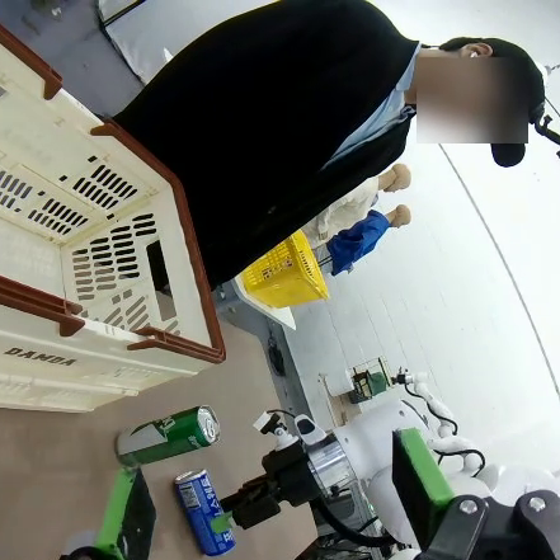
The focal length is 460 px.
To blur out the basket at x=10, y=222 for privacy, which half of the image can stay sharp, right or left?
Right.
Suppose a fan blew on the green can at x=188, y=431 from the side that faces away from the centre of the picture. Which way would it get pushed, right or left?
Right.
